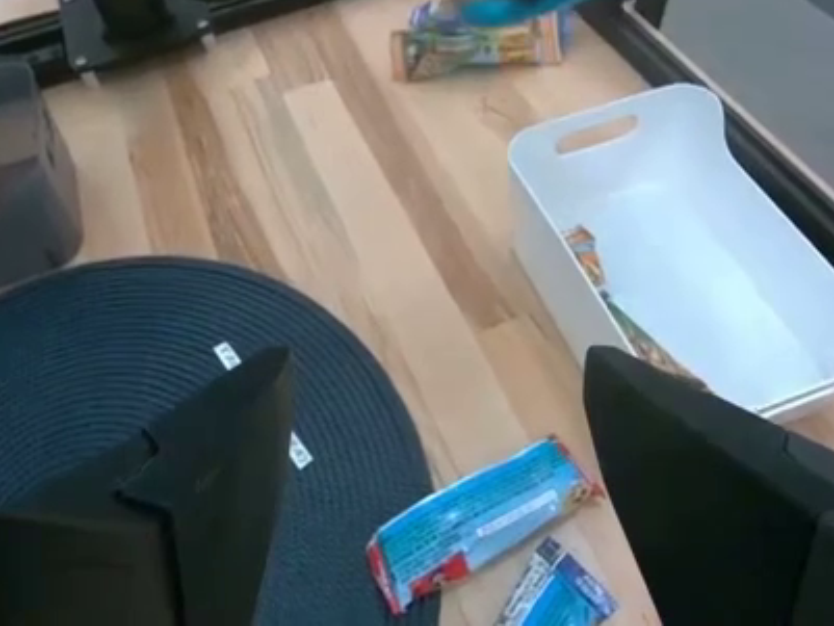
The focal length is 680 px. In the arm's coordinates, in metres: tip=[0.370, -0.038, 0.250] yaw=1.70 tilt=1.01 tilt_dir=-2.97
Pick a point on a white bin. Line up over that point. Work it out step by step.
White bin: pixel (722, 281)
Where the gripper would land: below the picture
Offset right in the picture ≈ 0.188 m
Offset up in the picture ≈ 0.189 m
Picture right, in the arm's axes = (cos(yaw), sin(yaw)) = (cos(1.70), sin(1.70)) = (-0.129, 0.992)
Picture up, in the arm's axes = (-sin(yaw), cos(yaw)) = (-0.992, -0.129)
Move = offset right × picture right + offset up × picture up = 0.188 × (-0.129, 0.992) + 0.189 × (-0.992, -0.129) = (-0.212, 0.162) m
New position = tip + move = (0.370, -0.038) + (-0.212, 0.162) = (0.158, 0.124) m
Length of the move = √((-0.212)² + 0.162²) = 0.267 m
Lined up already (within 0.02 m)? 0.267 ≥ 0.02, so no
